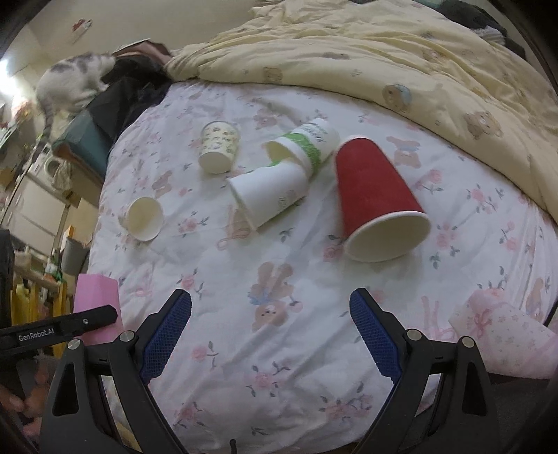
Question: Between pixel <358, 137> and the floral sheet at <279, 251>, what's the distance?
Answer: ~164 millimetres

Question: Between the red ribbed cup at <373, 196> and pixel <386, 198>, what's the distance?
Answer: ~13 millimetres

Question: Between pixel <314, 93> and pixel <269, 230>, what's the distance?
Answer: ~305 millimetres

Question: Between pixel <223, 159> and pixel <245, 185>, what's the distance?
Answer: ~120 millimetres

